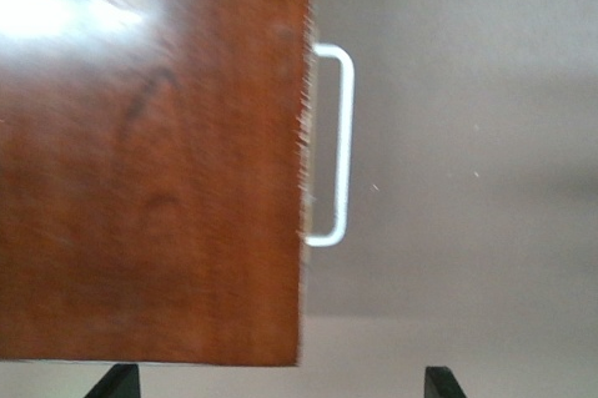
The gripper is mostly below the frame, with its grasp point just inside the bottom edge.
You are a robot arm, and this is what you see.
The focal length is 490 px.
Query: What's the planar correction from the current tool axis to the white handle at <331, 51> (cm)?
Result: In the gripper's own frame, pointing the fingers straight at the white handle at <331, 51> calls for a shift of 3.1 cm right and 20.4 cm up.
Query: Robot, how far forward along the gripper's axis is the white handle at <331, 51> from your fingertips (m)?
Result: I'd say 0.389 m.
